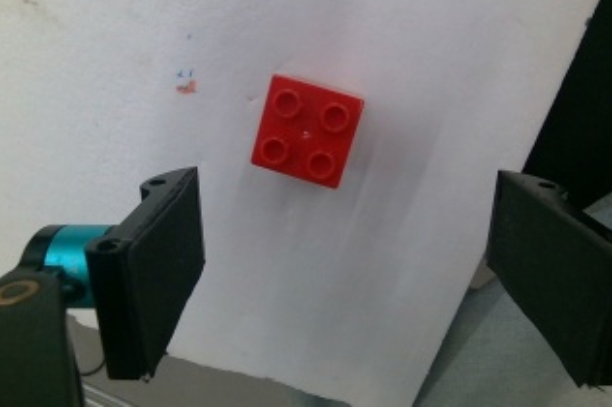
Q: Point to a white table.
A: (x=39, y=88)
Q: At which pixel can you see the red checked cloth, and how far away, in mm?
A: The camera can't see the red checked cloth from here.
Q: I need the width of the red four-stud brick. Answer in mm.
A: Around 31 mm across.
